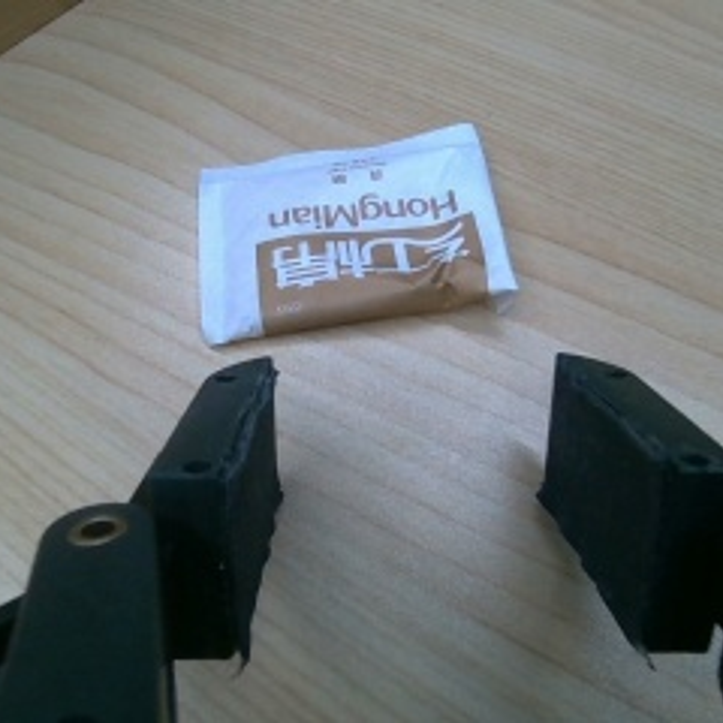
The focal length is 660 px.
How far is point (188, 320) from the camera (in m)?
0.13
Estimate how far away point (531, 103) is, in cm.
16.1
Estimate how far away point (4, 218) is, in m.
0.14
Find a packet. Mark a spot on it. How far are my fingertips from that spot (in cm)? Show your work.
Where the fingertips would meet: pixel (409, 399), depth ≈ 11.2 cm
Packet: pixel (350, 236), depth ≈ 12.9 cm
Ahead = object depth - fingertip depth = 12.9 - 11.2 = 1.7 cm
Right of the fingertips ≈ -1.0 cm
Down from the fingertips ≈ -3.1 cm
Distance = sqrt(ahead^2 + right^2 + down^2) = sqrt(1.7^2 + (-1.0)^2 + (-3.1)^2) = 3.7 cm
